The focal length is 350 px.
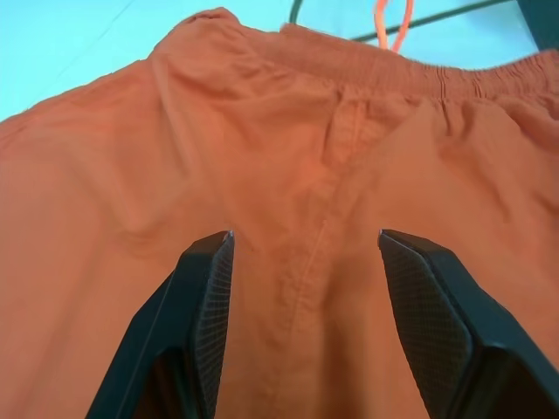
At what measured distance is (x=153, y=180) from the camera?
0.170 m

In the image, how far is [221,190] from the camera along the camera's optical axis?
16.2cm

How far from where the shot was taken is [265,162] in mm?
169

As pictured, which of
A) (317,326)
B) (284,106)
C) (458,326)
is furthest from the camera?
(284,106)

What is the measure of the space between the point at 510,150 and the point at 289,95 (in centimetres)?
11.3

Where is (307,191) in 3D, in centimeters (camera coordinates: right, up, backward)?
(1.3, 0.9, -15.9)

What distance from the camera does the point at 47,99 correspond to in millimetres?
204

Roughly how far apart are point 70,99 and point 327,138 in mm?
153

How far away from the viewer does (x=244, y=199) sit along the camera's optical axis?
160 millimetres

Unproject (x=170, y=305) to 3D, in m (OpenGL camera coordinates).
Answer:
(-0.021, -0.018, -0.066)

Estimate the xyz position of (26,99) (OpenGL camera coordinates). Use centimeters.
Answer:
(-17.1, 7.5, -23.0)

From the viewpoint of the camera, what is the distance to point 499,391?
60 millimetres

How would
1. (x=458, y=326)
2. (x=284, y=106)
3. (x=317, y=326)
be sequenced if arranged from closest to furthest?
(x=458, y=326) < (x=317, y=326) < (x=284, y=106)

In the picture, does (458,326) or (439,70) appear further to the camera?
(439,70)

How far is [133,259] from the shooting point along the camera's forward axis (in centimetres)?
15.4

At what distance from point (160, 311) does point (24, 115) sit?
0.193m

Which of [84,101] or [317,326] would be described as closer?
[317,326]

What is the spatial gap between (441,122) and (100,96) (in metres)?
0.192

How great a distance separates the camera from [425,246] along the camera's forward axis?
0.080 m

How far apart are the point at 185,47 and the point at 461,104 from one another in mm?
160

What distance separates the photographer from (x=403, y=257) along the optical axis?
85 mm

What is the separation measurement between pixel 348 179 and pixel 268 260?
5.5cm

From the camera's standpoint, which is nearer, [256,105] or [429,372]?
[429,372]
